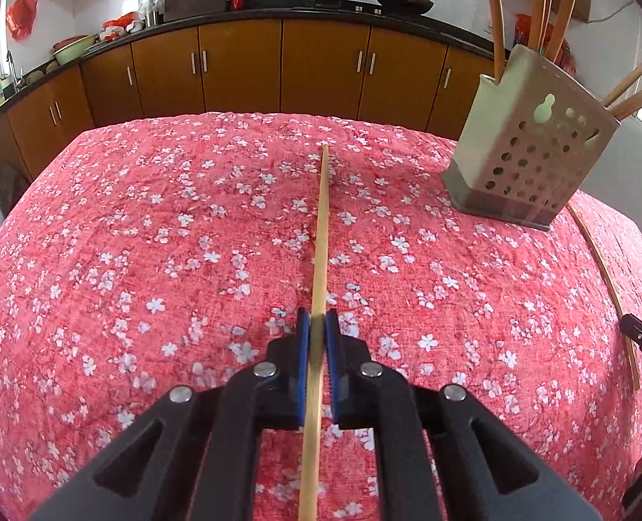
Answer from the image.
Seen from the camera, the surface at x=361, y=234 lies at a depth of seventeen centimetres.
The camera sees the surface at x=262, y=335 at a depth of twelve centimetres.
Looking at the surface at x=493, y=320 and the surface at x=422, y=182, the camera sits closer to the surface at x=493, y=320.
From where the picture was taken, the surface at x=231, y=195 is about eighteen centimetres away.
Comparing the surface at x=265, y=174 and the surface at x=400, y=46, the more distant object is the surface at x=400, y=46.
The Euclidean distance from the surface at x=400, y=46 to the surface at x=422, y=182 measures one hundred thirteen centimetres.
